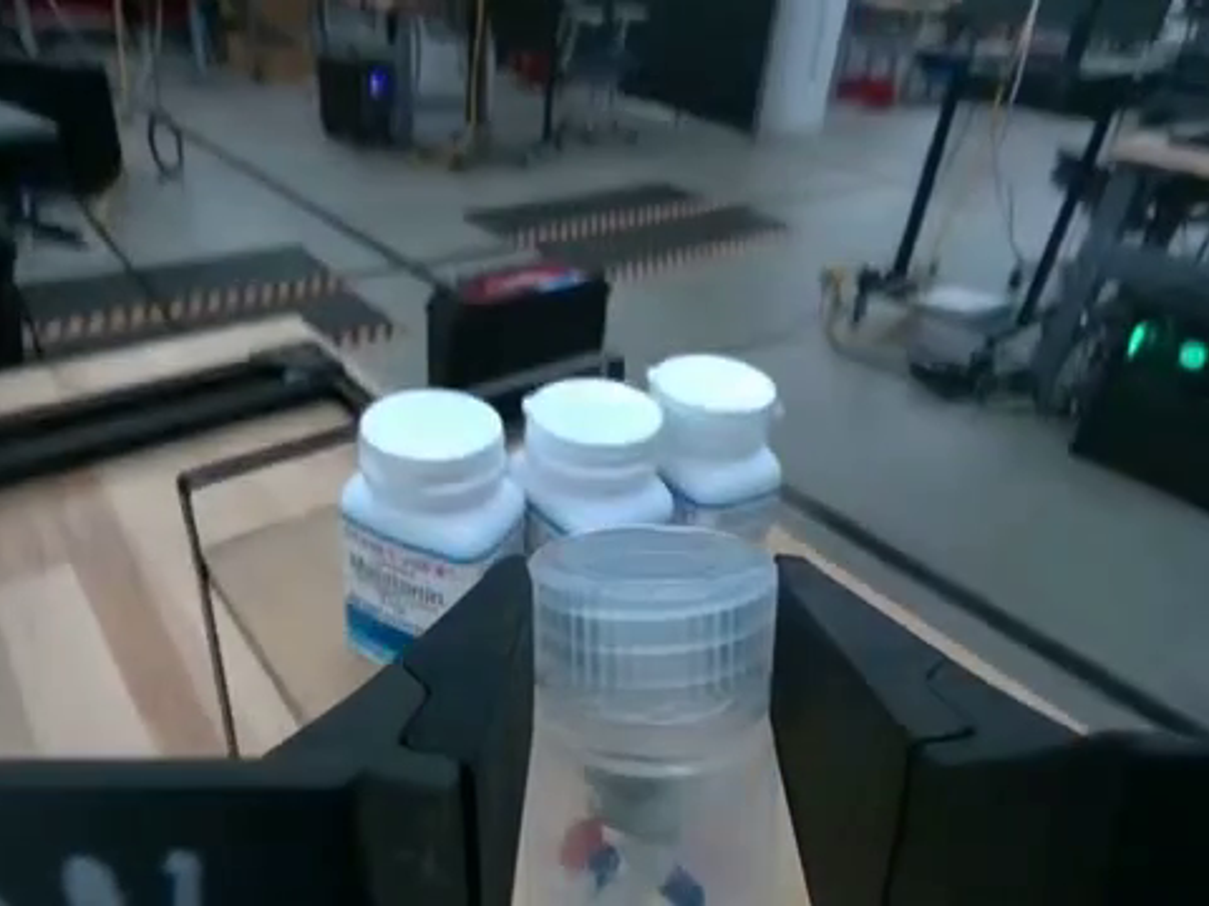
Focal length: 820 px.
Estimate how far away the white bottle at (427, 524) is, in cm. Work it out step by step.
Real size ≈ 5.1 cm
Endpoints: (344, 529), (520, 519)
Size in the image = sqrt((520 - 344)^2 + (529 - 519)^2) = 176 px
Depth = focal length * real size / size in the image = 820 * 5.1 / 176 = 23.8 cm
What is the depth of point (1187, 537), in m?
2.117
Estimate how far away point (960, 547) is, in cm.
204.1
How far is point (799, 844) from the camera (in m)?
0.083
